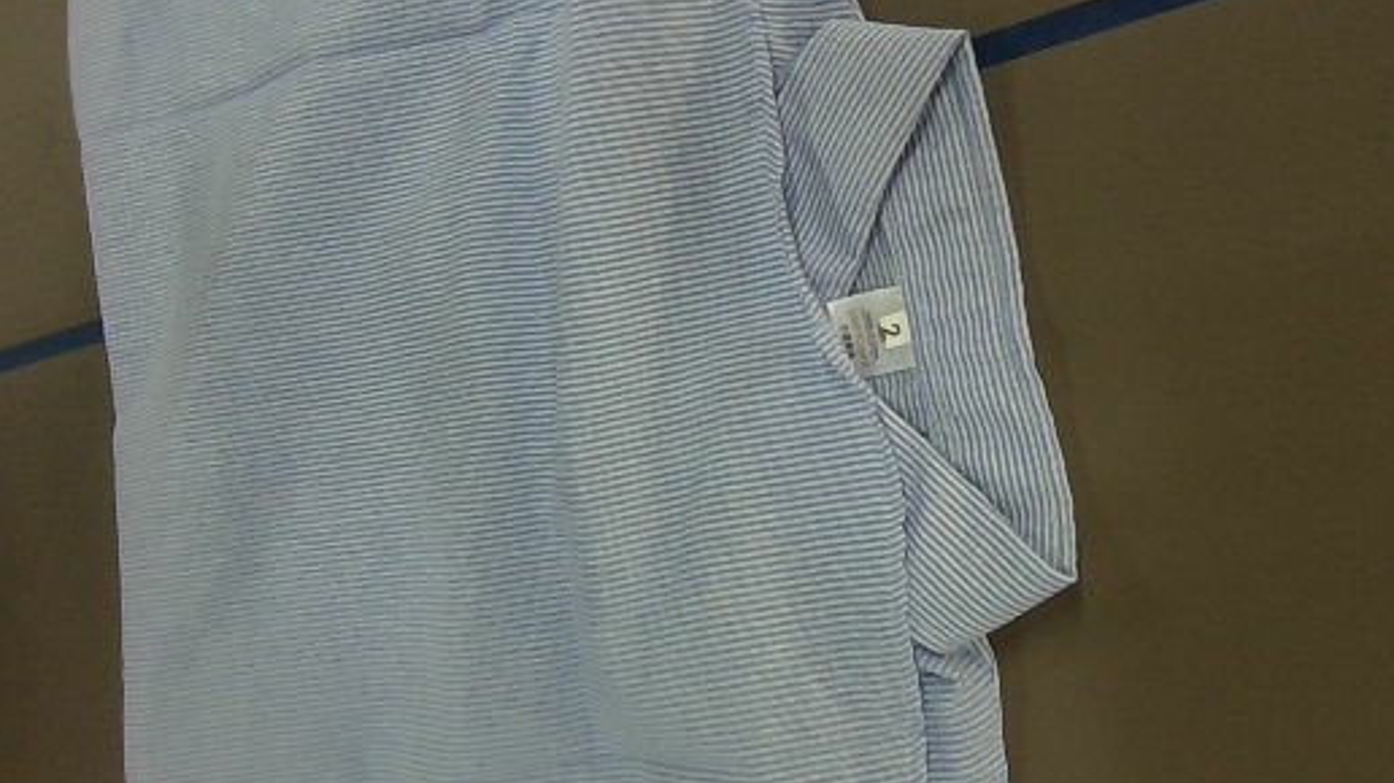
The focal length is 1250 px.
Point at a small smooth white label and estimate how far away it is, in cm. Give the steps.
Pixel: (873, 322)
Opposite edges: (863, 295), (884, 374)
Size in pixels = √((884 − 863)² + (374 − 295)²) = 82 px
Actual size ≈ 2.5 cm
Distance = focal length × actual size / size in pixels = 1250 × 2.5 / 82 = 38.1 cm
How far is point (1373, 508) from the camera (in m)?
0.330
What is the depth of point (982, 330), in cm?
36.8
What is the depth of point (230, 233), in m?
0.480
